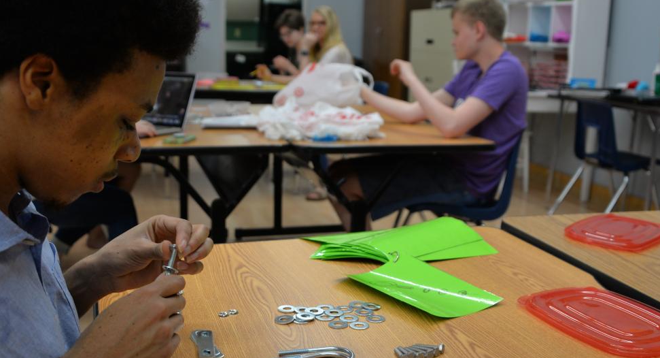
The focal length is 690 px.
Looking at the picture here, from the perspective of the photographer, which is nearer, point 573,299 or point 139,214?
point 573,299

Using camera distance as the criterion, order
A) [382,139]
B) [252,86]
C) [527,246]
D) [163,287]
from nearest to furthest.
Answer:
[163,287]
[527,246]
[382,139]
[252,86]

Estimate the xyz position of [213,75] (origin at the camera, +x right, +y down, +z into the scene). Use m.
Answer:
(-0.96, -0.84, 5.60)

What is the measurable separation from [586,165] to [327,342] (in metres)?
4.40

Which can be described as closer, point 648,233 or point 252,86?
point 648,233

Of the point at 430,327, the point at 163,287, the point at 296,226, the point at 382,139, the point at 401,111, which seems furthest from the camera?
the point at 296,226

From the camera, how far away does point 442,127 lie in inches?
115

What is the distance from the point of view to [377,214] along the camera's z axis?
120 inches

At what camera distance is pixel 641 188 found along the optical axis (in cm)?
488

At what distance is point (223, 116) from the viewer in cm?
343

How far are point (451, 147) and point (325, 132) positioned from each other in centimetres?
51

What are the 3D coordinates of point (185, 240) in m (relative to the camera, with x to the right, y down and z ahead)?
(-0.23, 0.10, 1.09)

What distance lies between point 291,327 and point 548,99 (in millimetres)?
4682

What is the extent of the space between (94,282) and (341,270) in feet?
1.47

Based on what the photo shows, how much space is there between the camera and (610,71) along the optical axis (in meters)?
5.19

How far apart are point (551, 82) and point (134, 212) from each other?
386cm

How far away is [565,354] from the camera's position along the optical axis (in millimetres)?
985

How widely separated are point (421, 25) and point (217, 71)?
2.46 m

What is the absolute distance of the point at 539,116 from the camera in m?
5.99

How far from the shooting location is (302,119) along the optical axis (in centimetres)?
300

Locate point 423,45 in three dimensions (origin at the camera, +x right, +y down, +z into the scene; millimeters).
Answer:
(898, -1283, 6686)

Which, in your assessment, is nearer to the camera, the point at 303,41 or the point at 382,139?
the point at 382,139

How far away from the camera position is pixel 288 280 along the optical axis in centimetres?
125
